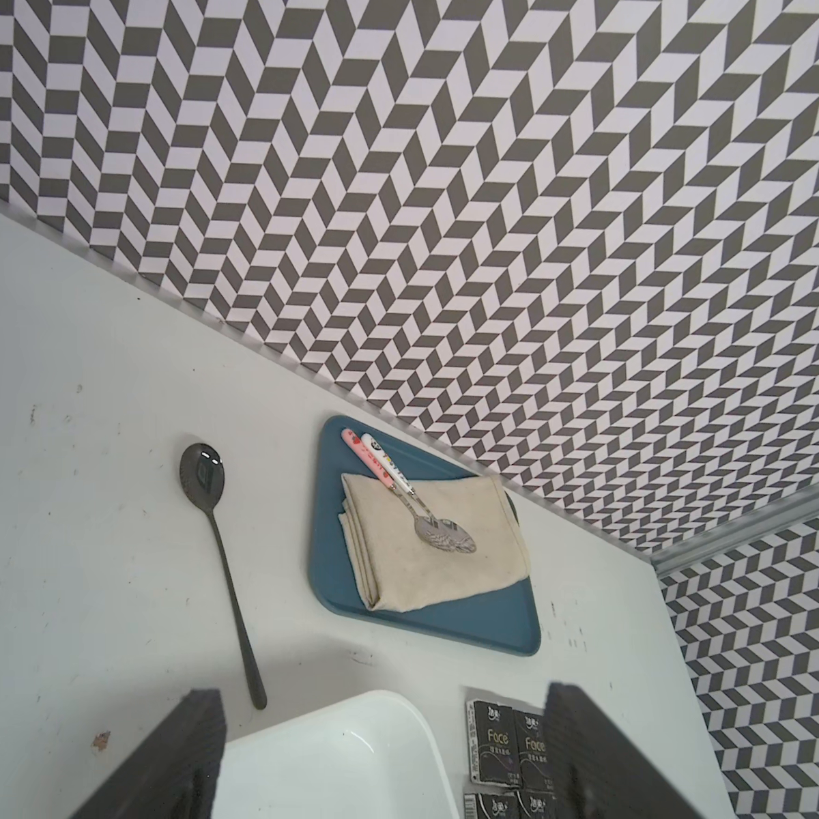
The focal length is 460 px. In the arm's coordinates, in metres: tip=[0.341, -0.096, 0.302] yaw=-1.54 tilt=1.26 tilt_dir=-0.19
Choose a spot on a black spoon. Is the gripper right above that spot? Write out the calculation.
Black spoon: pixel (203, 465)
Spot straight below the gripper: (87, 802)
Gap right in the image ~ 0.014 m
Gap up in the image ~ 0.227 m
Image right, in the arm's axes = (cos(yaw), sin(yaw)) = (cos(-1.54), sin(-1.54)) = (0.031, -1.000)
Image up, in the arm's axes = (-sin(yaw), cos(yaw)) = (1.000, 0.031)
Move = gap right * image right + gap up * image up = 0.014 * (0.031, -1.000) + 0.227 * (1.000, 0.031) = (0.227, -0.007) m
New position = tip + move = (0.341, -0.096) + (0.227, -0.007) = (0.568, -0.103) m
Distance to move = sqrt(0.227**2 + (-0.007)**2) = 0.227 m
Lined up (within 0.02 m)? 0.227 >= 0.02, so no
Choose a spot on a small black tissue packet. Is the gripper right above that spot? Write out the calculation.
Small black tissue packet: pixel (494, 763)
Spot straight below the gripper: (87, 802)
Gap right in the image ~ 0.331 m
Gap up in the image ~ 0.039 m
Image right, in the arm's axes = (cos(yaw), sin(yaw)) = (cos(-1.54), sin(-1.54)) = (0.031, -1.000)
Image up, in the arm's axes = (-sin(yaw), cos(yaw)) = (1.000, 0.031)
Move = gap right * image right + gap up * image up = 0.331 * (0.031, -1.000) + 0.039 * (1.000, 0.031) = (0.049, -0.330) m
New position = tip + move = (0.341, -0.096) + (0.049, -0.330) = (0.390, -0.426) m
Distance to move = sqrt(0.049**2 + (-0.330)**2) = 0.334 m
Lined up (within 0.02 m)? 0.334 >= 0.02, so no
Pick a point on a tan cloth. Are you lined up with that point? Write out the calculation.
Tan cloth: pixel (412, 575)
Spot straight below the gripper: (87, 802)
Gap right in the image ~ 0.244 m
Gap up in the image ~ 0.184 m
Image right, in the arm's axes = (cos(yaw), sin(yaw)) = (cos(-1.54), sin(-1.54)) = (0.031, -1.000)
Image up, in the arm's axes = (-sin(yaw), cos(yaw)) = (1.000, 0.031)
Move = gap right * image right + gap up * image up = 0.244 * (0.031, -1.000) + 0.184 * (1.000, 0.031) = (0.192, -0.238) m
New position = tip + move = (0.341, -0.096) + (0.192, -0.238) = (0.533, -0.334) m
Distance to move = sqrt(0.192**2 + (-0.238)**2) = 0.306 m
Lined up (within 0.02 m)? 0.306 >= 0.02, so no
